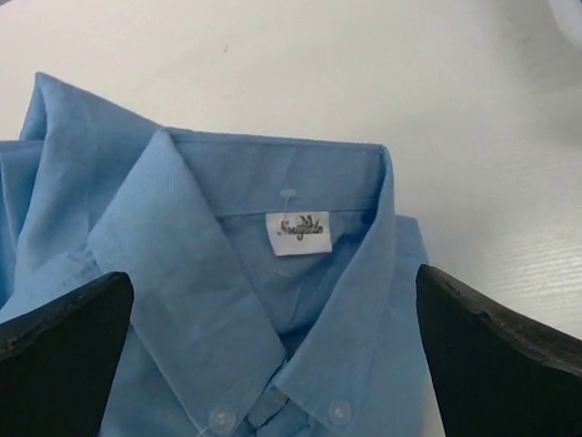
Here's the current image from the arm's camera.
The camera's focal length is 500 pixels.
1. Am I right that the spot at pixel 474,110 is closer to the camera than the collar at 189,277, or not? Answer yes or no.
no
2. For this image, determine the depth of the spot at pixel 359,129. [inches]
roughly 16.4 inches
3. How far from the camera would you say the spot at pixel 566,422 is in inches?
roughly 2.7 inches
